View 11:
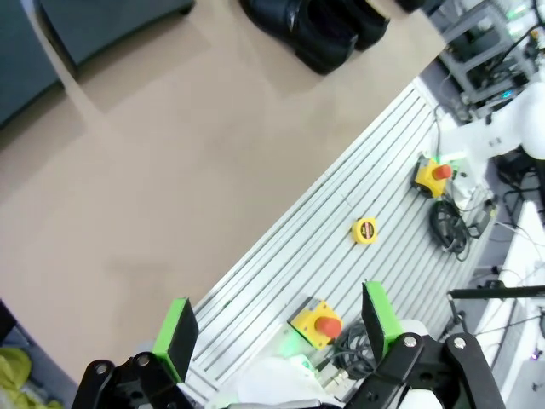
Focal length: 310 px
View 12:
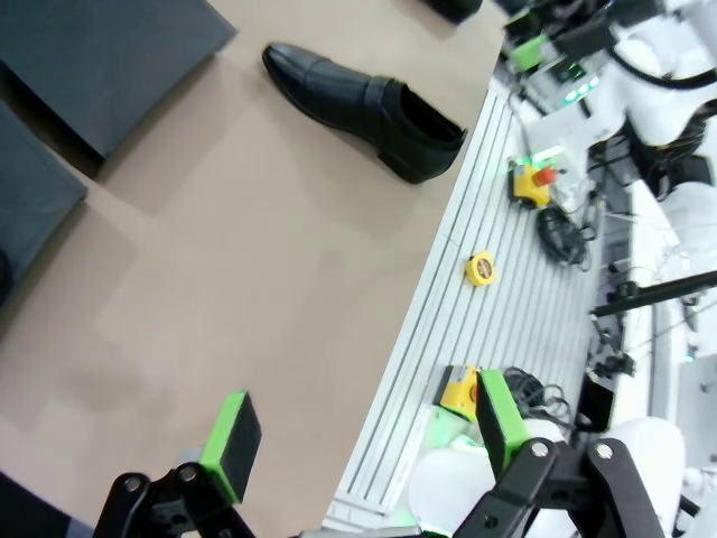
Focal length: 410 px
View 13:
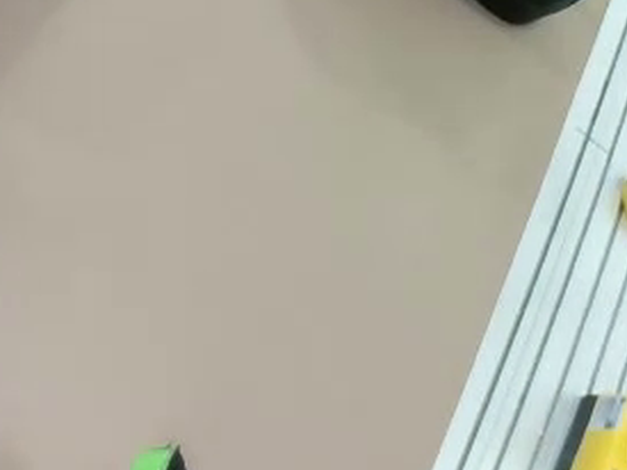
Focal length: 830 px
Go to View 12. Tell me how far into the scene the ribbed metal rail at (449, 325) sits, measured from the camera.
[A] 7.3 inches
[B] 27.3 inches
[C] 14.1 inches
[B]
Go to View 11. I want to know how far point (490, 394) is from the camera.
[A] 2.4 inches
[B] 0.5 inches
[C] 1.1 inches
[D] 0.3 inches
[A]
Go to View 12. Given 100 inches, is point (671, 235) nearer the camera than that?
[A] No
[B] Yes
[B]
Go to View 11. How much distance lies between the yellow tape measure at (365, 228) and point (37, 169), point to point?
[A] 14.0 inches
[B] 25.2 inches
[B]
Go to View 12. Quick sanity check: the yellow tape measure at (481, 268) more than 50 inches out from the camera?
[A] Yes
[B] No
[B]
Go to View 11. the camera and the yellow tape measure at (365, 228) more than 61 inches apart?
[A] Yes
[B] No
[B]
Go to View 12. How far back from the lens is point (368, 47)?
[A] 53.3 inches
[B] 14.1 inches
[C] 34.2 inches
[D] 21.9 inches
[D]
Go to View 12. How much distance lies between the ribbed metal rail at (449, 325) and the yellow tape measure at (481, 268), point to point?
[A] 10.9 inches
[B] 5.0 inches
[B]
